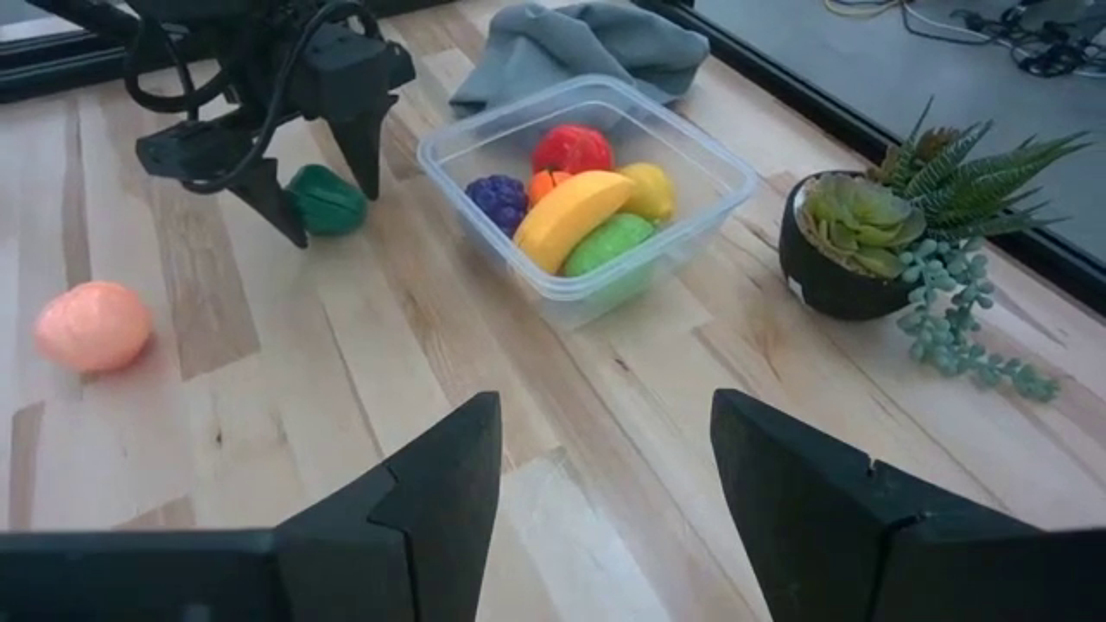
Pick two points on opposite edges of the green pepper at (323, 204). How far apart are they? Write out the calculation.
Actual span ≈ 4.5 cm
Edge pixels: (305, 229), (343, 178)
Span in the image = √((343 − 305)² + (229 − 178)²) = 64 px
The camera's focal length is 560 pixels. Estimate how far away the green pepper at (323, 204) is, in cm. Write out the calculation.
Depth = focal length × actual span / span in the image = 560 × 4.5 / 64 = 39.4 cm
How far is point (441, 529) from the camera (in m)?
0.069
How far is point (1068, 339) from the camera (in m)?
0.358
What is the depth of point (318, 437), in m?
0.311
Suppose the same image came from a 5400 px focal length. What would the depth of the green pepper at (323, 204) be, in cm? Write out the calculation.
Depth = focal length × actual span / span in the image = 5400 × 4.5 / 64 = 379.7 cm
